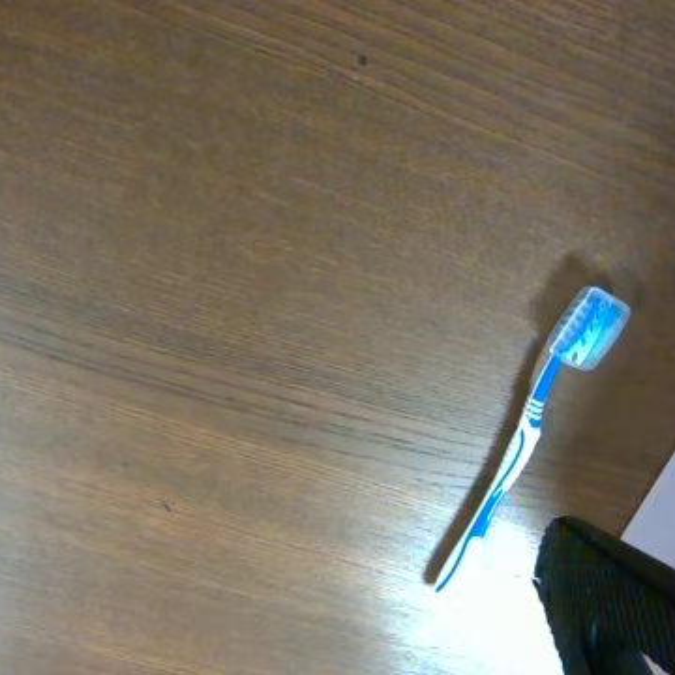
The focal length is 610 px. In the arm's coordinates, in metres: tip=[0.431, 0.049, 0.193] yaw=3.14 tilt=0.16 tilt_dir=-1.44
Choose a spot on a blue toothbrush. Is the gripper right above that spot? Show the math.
Blue toothbrush: at (589, 325)
Going straight down, the gripper lands at: (264, 284)
Gap right in the picture ≈ 0.149 m
Gap up in the picture ≈ -0.014 m
Picture right, in the arm's axes = (cos(yaw), sin(yaw)) = (cos(3.14), sin(3.14)) = (-1.000, 0.002)
Picture up, in the arm's axes = (-sin(yaw), cos(yaw)) = (-0.002, -1.000)
Move = gap right × picture right + gap up × picture up = 0.149 × (-1.000, 0.002) + (-0.014) × (-0.002, -1.000) = (-0.149, 0.014) m
Goal = tip + move = (0.431, 0.049) + (-0.149, 0.014) = (0.282, 0.063) m
Length of the move = √((-0.149)² + 0.014²) = 0.150 m
Lined up (within 0.02 m)? 0.150 ≥ 0.02, so no
